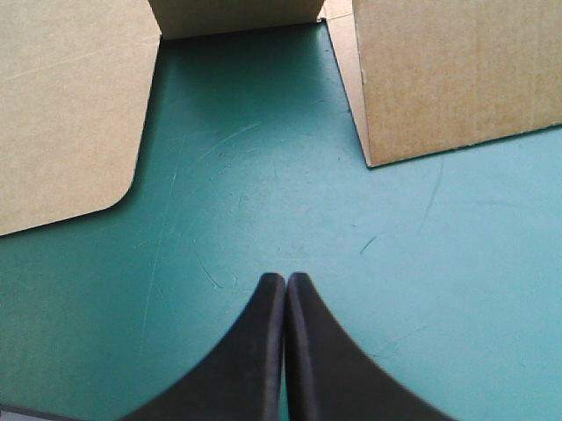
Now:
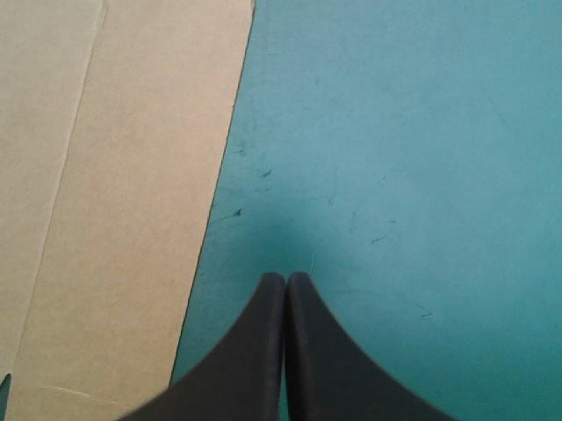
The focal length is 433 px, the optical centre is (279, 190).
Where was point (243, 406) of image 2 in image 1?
on the gripper
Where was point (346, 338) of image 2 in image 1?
on the gripper
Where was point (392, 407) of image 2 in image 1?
on the gripper
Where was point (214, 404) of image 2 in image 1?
on the gripper
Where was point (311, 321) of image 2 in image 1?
on the gripper
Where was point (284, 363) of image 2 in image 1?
on the gripper
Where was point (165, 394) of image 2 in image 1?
on the gripper
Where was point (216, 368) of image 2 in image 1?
on the gripper
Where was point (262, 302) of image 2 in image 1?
on the gripper
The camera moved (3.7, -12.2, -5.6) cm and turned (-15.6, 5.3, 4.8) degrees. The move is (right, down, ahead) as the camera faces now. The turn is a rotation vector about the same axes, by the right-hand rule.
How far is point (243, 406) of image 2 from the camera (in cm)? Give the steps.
In image 1: it moves with the camera, so can't triangulate
Depth by eye ≈ 6.2 cm
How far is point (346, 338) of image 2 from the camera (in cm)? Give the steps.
In image 1: it moves with the camera, so can't triangulate
Depth by eye ≈ 8.6 cm
